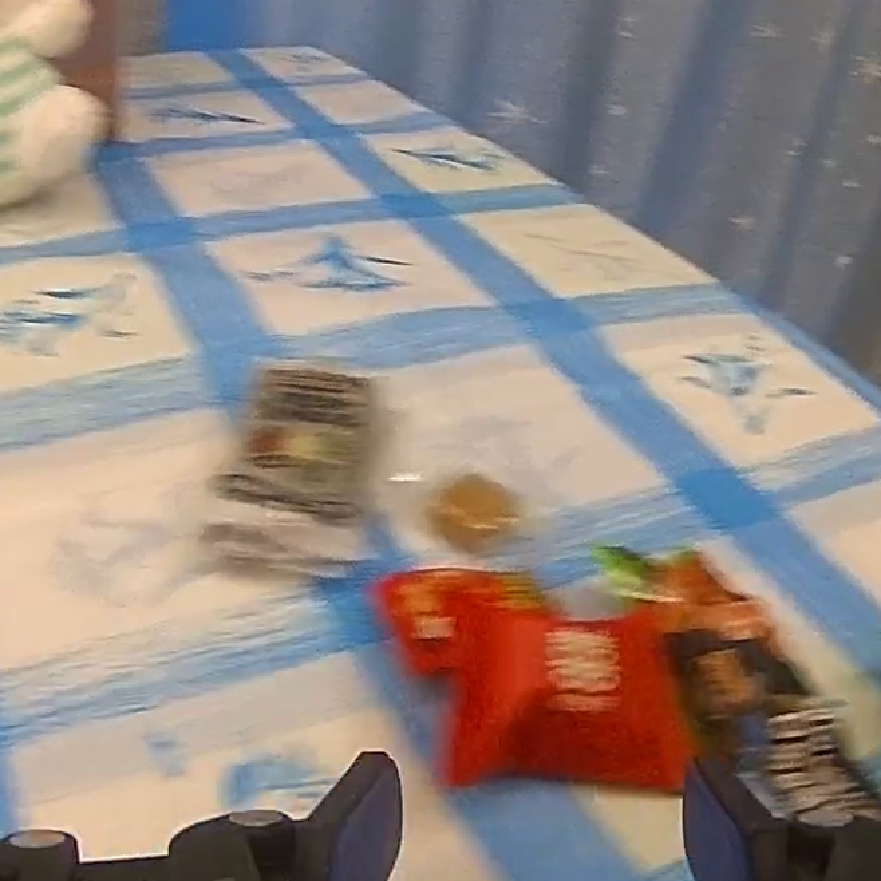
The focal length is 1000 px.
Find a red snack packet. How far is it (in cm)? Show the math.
Position in the image: (557, 698)
Edges: (457, 694), (676, 698)
Size in pixels = sqrt((676 - 457)^2 + (698 - 694)^2) = 219 px
Real size ≈ 4.9 cm
Distance = focal length * real size / size in pixels = 1000 * 4.9 / 219 = 22.4 cm
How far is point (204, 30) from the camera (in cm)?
64.2
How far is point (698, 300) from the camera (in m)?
0.425
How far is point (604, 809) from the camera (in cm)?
21.9
